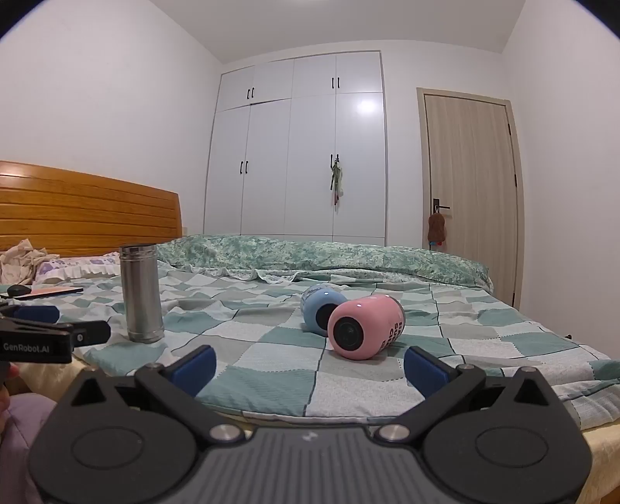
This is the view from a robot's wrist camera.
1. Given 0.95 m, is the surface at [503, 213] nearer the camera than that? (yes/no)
No.
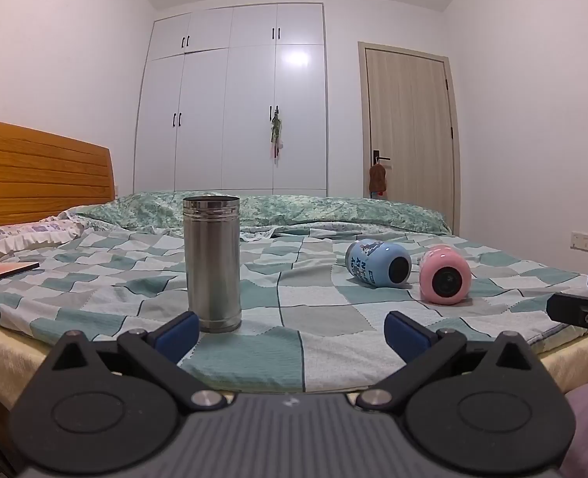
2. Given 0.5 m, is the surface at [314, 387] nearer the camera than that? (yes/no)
Yes.
